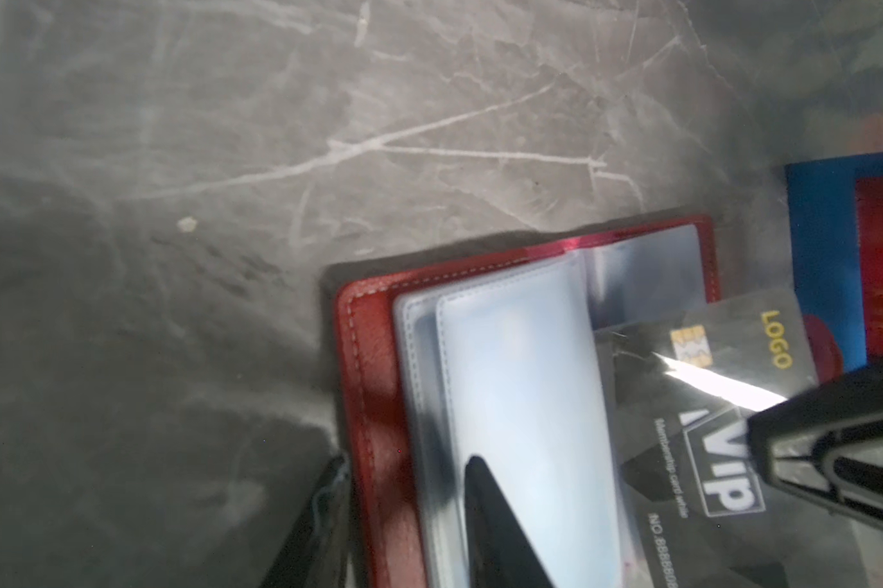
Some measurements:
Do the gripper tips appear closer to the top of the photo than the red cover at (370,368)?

no

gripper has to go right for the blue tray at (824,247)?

yes

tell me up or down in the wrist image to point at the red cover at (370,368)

up

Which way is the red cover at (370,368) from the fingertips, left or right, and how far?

0.011 meters left

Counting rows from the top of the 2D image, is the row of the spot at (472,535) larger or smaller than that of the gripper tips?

larger

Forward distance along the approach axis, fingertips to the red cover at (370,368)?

about 0.012 meters

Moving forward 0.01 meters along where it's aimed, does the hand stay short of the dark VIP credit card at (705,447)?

yes

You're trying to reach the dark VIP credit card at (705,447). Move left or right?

right

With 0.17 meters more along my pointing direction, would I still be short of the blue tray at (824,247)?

no

